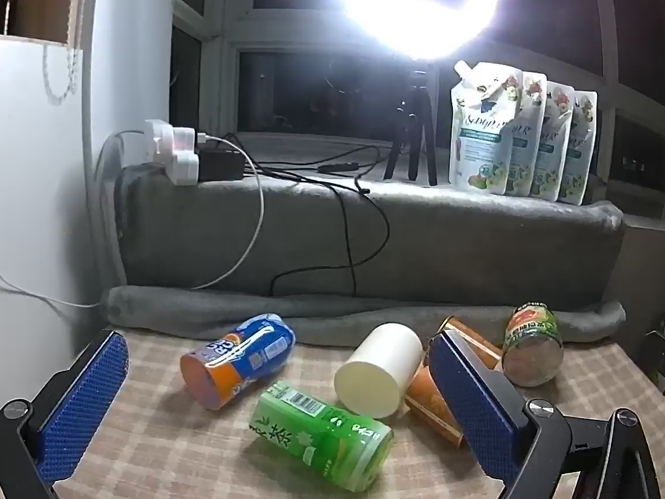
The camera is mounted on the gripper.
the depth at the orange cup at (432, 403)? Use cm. 29.1cm.
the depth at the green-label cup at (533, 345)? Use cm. 32.5cm.
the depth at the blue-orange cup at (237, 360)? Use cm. 33.4cm.
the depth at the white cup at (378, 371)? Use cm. 30.8cm.
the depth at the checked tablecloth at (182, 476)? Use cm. 24.5cm.
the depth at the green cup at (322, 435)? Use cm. 24.7cm.
